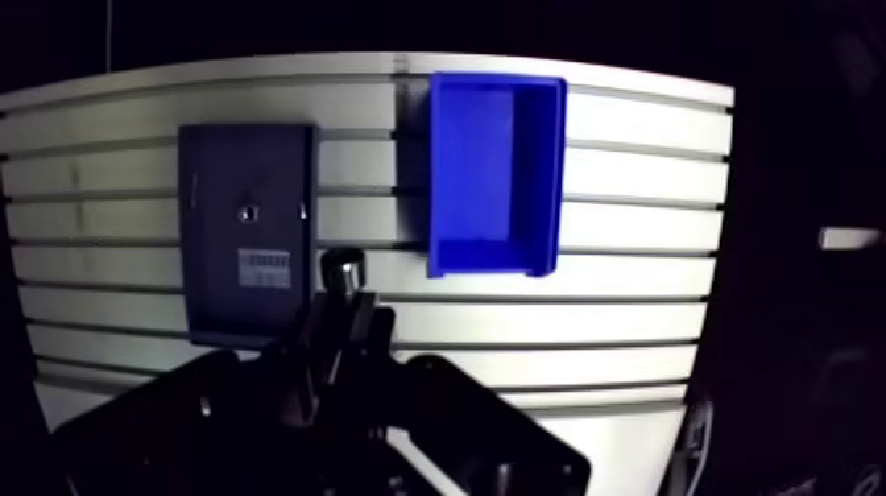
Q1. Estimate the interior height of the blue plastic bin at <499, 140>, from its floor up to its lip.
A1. roughly 7.2 cm

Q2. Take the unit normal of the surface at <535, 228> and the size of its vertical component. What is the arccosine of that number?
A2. roughly 82°

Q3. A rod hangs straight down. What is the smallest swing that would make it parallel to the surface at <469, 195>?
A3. roughly 89°

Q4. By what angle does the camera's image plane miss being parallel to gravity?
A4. roughly 75°

